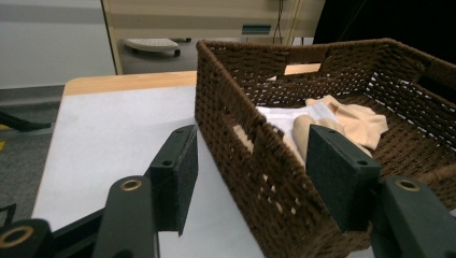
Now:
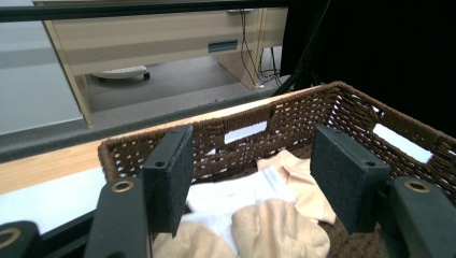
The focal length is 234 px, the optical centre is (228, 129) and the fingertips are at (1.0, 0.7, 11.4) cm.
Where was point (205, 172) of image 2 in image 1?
[263, 98]
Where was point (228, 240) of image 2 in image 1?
[290, 139]
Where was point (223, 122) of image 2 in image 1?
[289, 49]
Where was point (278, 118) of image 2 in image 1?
[330, 62]
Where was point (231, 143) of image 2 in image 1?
[289, 75]
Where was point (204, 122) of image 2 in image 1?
[274, 46]
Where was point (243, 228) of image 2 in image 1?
[305, 128]
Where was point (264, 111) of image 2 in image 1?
[322, 49]
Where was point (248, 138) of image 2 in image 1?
[304, 74]
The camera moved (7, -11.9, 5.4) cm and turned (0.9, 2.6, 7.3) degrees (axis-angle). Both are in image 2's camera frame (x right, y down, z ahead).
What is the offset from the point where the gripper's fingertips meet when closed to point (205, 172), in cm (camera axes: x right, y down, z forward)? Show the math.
Match in image 1: (263, 98)
Lens distortion: small
With the camera's turn undone = (263, 98) rotated by (-0.9, -2.6, -7.3) degrees = (248, 98)
Disparity in y = 98 - 172 = -74 px
Pixels from centre = 98 - 129 = -31 px
Depth = (focal length · move down - pixels from centre · move ahead) / disparity = (234 · (-11.9) - (-31) · 5.4) / (-74) = (-2784.6 - (-167.4)) / (-74) = -2617.2 / (-74) = 35.4 cm
Right of the camera = (x - centre x) · depth / focal length = (205 - 228) · 35.4 / 234 = -3.5 cm
Down from the camera = (y - centre y) · depth / focal length = (172 - 129) · 35.4 / 234 = 6.5 cm
Offset = (right, down, depth) - fingertips = (-3.5, 6.5, 35.4) - (1.0, 0.7, 11.4) = (-4.5, 5.8, 24.0) cm
Between the fingers? no
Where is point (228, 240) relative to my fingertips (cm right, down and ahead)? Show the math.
Match in image 1: (290, 139)
Lens distortion: small
With the camera's turn undone = (290, 139) rotated by (-0.9, -2.6, -7.3) degrees = (280, 135)
Disparity in y = 135 - 240 = -105 px
Pixels from centre = 135 - 129 = 6 px
Depth = (focal length · move down - pixels from centre · move ahead) / disparity = (234 · (-11.9) - 6 · 5.4) / (-105) = (-2784.6 - 32.4) / (-105) = -2817 / (-105) = 26.8 cm
Right of the camera = (x - centre x) · depth / focal length = (228 - 228) · 26.8 / 234 = 0.0 cm
Down from the camera = (y - centre y) · depth / focal length = (240 - 129) · 26.8 / 234 = 12.7 cm
Offset = (right, down, depth) - fingertips = (0.0, 12.7, 26.8) - (1.0, 0.7, 11.4) = (-1.0, 12.0, 15.4) cm
Between the fingers? no
